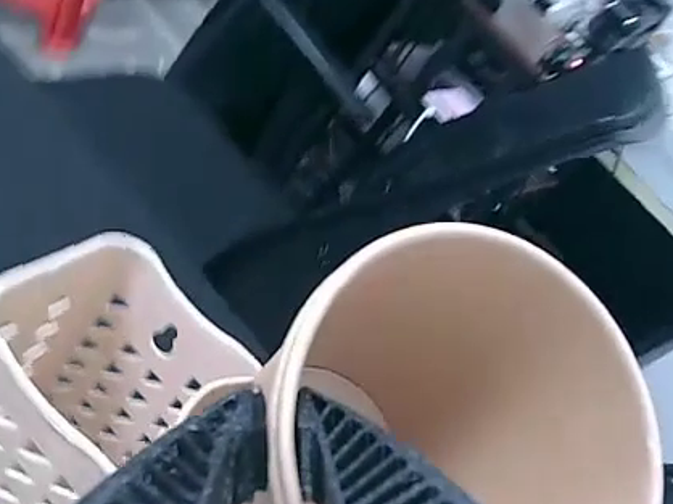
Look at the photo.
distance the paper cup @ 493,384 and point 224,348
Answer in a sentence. It comes to 11.7 centimeters.
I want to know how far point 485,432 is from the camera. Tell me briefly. About 18.2 centimeters.
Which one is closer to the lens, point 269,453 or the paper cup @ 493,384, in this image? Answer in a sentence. The closer one is point 269,453.
